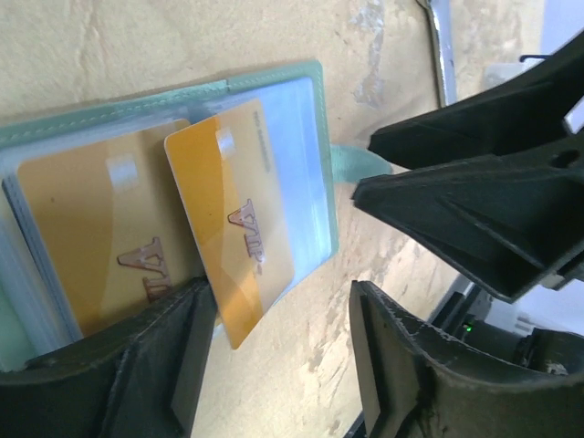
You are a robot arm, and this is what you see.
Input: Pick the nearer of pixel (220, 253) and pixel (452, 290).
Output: Pixel (220, 253).
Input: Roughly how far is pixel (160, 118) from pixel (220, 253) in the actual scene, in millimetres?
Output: ~53 millimeters
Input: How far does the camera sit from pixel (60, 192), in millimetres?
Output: The depth is 116 millimeters.
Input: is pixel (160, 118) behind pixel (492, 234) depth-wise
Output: No.
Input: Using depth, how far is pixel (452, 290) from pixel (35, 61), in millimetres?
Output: About 417 millimeters, straight-line.
